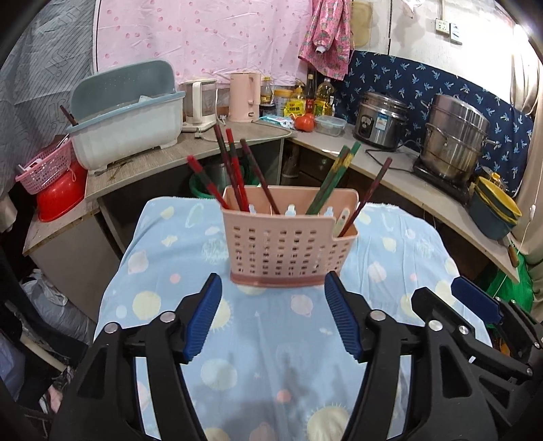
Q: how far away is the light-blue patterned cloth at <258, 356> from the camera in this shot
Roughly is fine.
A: It's about 24 centimetres away.
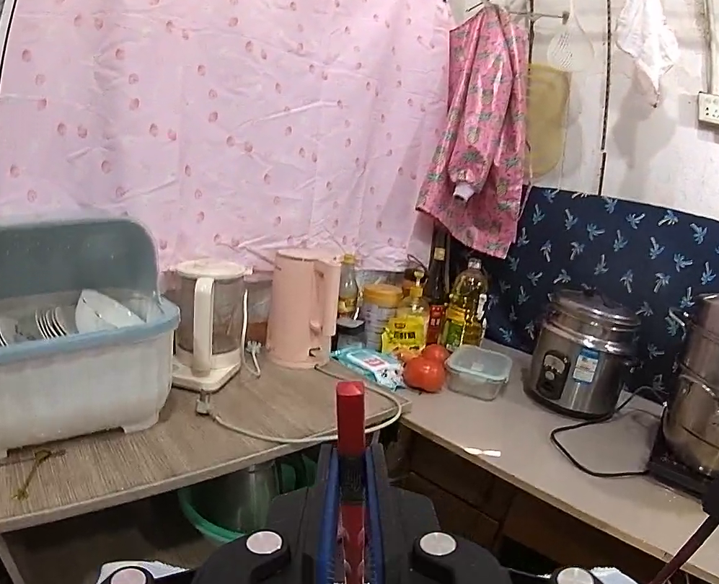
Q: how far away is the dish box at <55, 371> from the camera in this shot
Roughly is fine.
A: It's about 48 centimetres away.
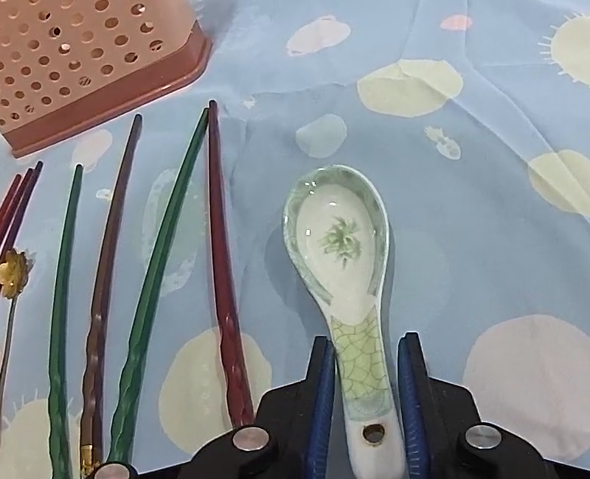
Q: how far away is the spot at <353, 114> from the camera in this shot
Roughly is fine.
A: It's about 21 centimetres away.
